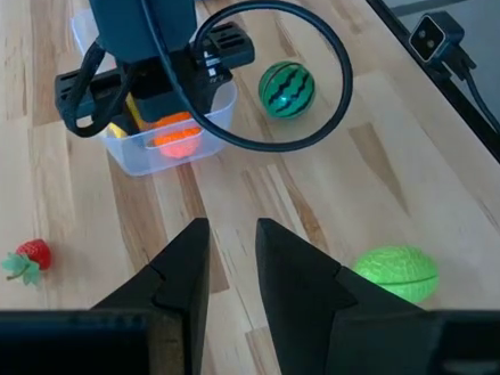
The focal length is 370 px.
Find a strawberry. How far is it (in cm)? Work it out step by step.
Location: (26, 261)
Edge pixels: (14, 251), (40, 270)
Apparent span = sqrt((40 - 14)^2 + (270 - 251)^2) = 32 px
Real span ≈ 2.9 cm
Depth = focal length * real span / apparent span = 370 * 2.9 / 32 = 33.5 cm
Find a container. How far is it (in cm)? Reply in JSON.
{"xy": [169, 146], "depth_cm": 36.6}
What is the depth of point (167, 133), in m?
0.345
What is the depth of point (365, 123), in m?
0.425
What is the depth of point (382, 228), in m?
0.362
